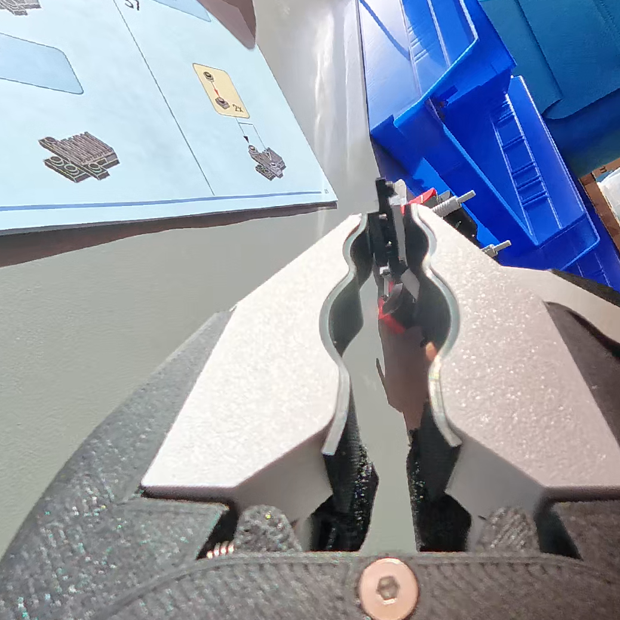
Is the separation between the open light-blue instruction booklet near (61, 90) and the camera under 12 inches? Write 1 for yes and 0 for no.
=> 1
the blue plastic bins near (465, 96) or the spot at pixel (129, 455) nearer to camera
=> The spot at pixel (129, 455)
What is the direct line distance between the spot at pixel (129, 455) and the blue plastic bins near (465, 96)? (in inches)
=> 25.3 inches
